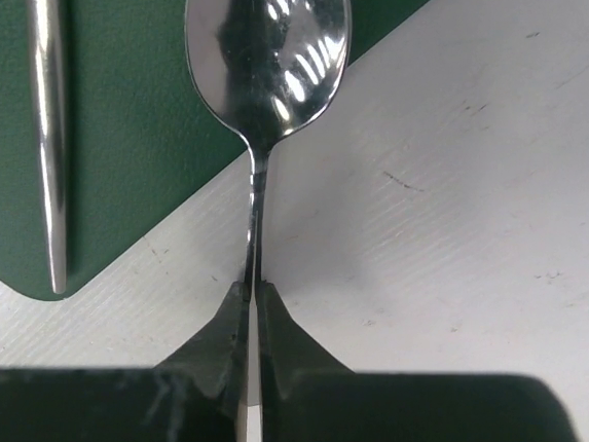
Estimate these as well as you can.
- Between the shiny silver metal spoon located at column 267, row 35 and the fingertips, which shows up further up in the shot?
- In the shot, the shiny silver metal spoon located at column 267, row 35 appears further up.
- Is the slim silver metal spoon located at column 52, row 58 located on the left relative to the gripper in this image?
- yep
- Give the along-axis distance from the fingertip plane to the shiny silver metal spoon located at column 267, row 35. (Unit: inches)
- 0.8 in ahead.
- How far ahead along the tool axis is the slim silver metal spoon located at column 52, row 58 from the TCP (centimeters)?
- 2.0 cm.
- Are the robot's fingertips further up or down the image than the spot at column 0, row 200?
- In the image, the robot's fingertips appear further down.
